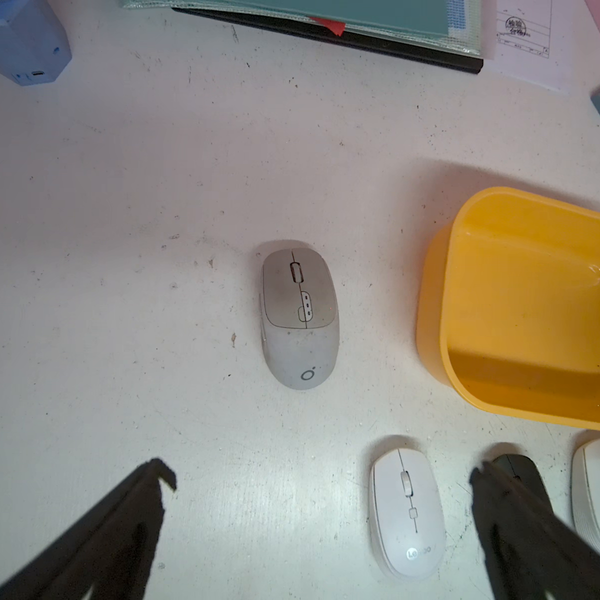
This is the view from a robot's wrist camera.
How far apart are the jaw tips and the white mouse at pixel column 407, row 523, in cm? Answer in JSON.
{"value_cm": 22.7}
